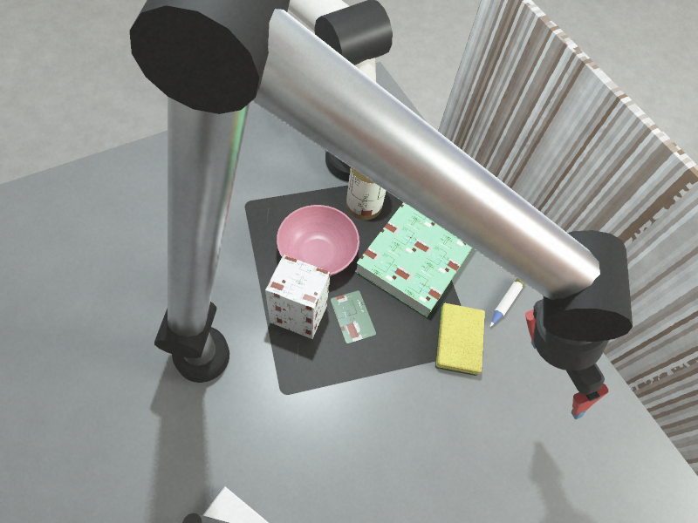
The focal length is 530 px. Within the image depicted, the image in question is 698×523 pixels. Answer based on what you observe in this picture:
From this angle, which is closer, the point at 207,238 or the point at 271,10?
the point at 271,10

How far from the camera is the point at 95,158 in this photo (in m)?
1.012

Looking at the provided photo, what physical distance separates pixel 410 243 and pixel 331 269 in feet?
0.488

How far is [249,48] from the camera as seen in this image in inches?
9.71

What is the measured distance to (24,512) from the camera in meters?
0.725

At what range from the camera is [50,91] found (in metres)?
2.180

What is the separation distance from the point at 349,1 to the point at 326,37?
2.015m

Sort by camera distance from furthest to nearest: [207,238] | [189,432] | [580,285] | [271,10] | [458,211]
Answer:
[189,432]
[207,238]
[580,285]
[458,211]
[271,10]

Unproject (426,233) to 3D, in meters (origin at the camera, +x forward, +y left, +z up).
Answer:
(0.950, -0.139, 0.051)

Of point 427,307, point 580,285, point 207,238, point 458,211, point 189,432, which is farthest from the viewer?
point 427,307

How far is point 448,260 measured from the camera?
92.7 centimetres

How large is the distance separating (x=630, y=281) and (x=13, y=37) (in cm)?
260.1

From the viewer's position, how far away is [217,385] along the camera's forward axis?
0.827m

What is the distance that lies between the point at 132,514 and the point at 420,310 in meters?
0.532

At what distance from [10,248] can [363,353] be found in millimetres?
635

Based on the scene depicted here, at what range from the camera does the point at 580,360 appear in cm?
48.8

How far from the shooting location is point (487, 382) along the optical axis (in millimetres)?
863

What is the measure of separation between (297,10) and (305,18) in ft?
0.096

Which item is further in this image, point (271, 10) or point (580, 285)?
point (580, 285)

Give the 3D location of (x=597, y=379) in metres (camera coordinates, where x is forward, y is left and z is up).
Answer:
(0.508, -0.240, -0.114)

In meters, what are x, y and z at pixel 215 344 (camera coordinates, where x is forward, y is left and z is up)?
(0.821, 0.209, -0.130)

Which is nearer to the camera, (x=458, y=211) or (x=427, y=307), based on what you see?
(x=458, y=211)

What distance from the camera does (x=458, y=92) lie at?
1431mm
